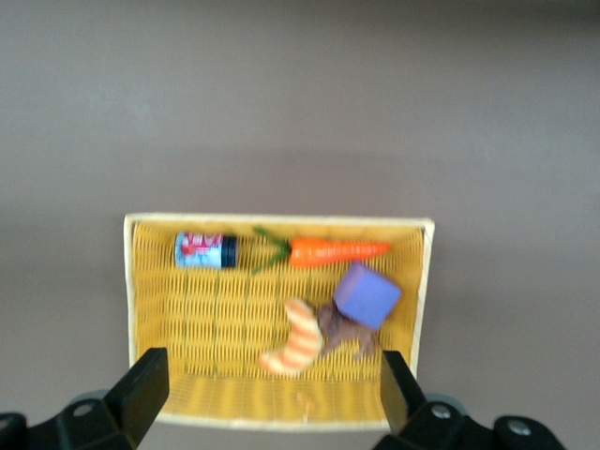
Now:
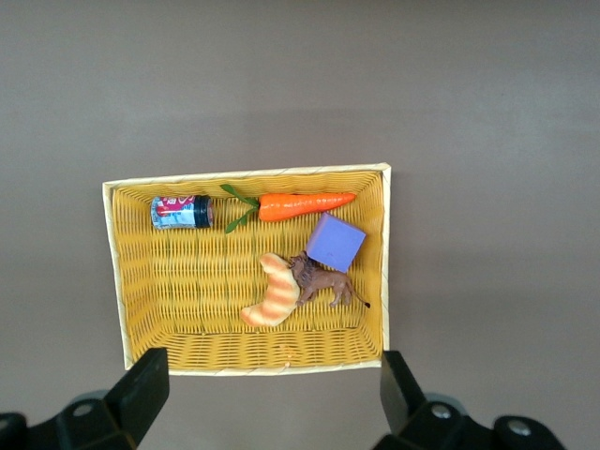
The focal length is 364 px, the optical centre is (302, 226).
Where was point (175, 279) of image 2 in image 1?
[191, 317]
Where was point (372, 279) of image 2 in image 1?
[400, 333]
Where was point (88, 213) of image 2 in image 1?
[102, 240]
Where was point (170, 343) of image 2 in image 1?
[179, 384]
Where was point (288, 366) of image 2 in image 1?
[306, 418]
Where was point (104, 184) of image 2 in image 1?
[126, 216]
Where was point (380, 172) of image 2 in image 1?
[422, 227]
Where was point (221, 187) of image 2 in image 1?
[253, 229]
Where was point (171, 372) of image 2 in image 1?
[181, 420]
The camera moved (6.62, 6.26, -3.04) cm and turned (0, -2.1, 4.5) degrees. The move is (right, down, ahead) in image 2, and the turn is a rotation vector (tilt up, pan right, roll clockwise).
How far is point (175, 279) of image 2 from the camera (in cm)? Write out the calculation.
Match in image 1: (191, 317)
Lens distortion: small
Without the rotation = (191, 317) rotated by (0, 2.1, -4.5) degrees = (213, 324)
Shift in y = 324 - 279 = 45 px
Pixels from centre = 324 - 226 = 98 px
Depth = (focal length * move down - pixels from centre * move ahead) / shift = (364 * 6.26 - 98 * (-3.04)) / 45 = (2278.64 - (-297.92)) / 45 = 2576.56 / 45 = 57.3 cm
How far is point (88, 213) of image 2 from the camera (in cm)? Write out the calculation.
Match in image 1: (102, 240)
Lens distortion: small
Without the rotation = (102, 240) rotated by (0, 2.1, -4.5) degrees = (121, 255)
Shift in y = 255 - 213 = 42 px
Pixels from centre = 255 - 226 = 29 px
Depth = (focal length * move down - pixels from centre * move ahead) / shift = (364 * 6.26 - 29 * (-3.04)) / 42 = (2278.64 - (-88.16)) / 42 = 2366.8 / 42 = 56.4 cm
